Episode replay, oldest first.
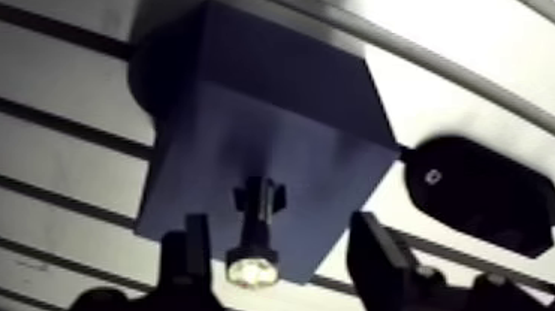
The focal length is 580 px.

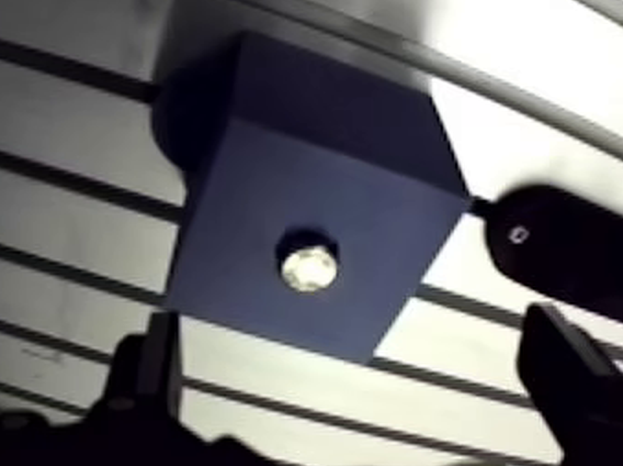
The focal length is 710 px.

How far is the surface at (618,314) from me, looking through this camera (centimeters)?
Maybe 27.8 cm.

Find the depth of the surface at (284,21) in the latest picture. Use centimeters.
It's 24.2 cm away.

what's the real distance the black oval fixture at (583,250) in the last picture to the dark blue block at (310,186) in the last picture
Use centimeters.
Roughly 13.6 cm.

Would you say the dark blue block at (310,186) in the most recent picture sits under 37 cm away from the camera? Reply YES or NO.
YES

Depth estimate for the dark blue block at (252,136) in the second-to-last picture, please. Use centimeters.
19.1 cm or so.

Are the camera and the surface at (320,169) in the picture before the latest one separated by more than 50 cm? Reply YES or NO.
NO

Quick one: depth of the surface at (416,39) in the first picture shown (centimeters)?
It's about 24.7 cm away.

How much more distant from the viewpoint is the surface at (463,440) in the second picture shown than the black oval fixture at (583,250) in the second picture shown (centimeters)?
11.2 cm.

